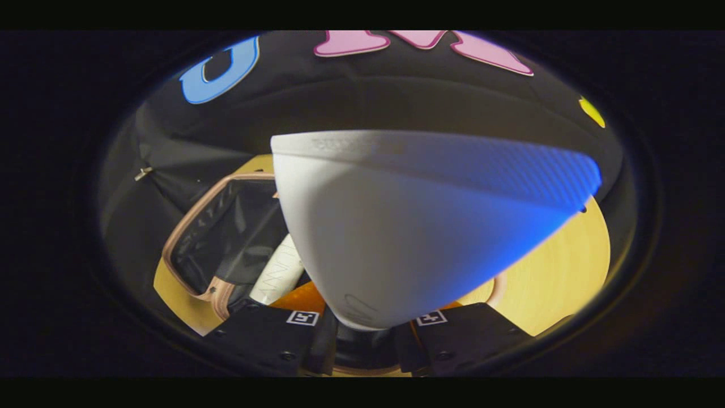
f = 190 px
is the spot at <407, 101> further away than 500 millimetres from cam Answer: No
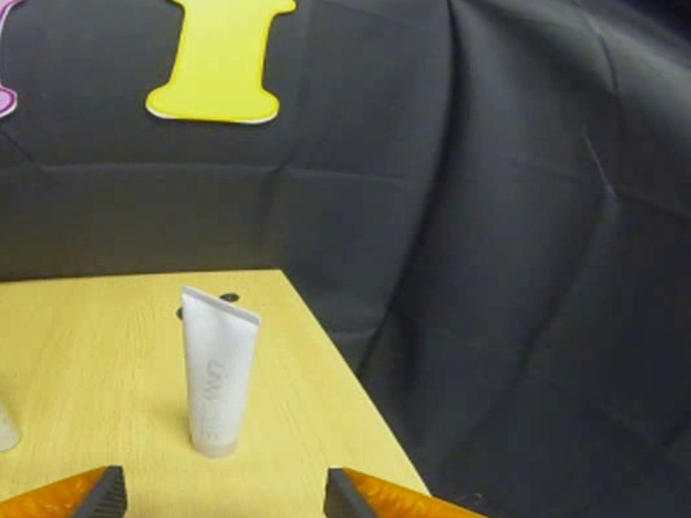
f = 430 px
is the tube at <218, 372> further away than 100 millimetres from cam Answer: Yes
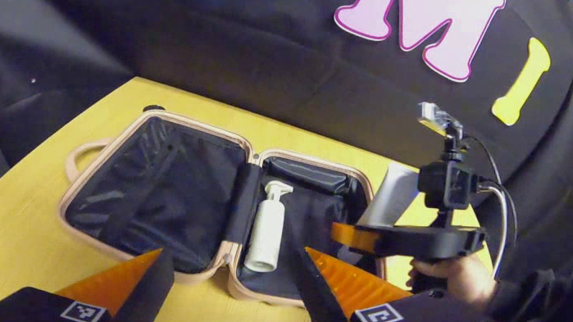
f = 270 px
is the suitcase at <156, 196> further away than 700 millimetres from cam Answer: No
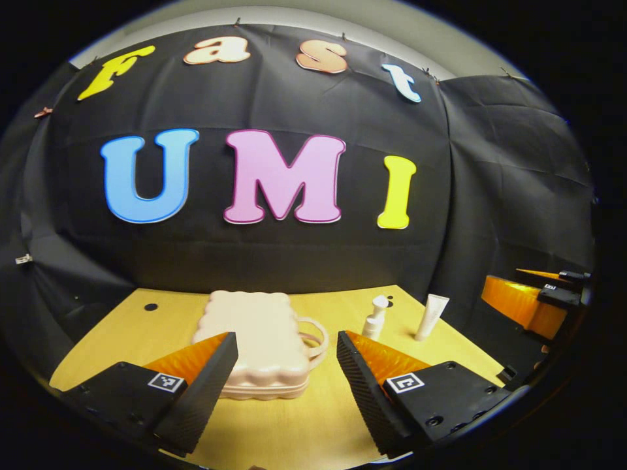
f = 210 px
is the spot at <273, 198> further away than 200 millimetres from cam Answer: Yes
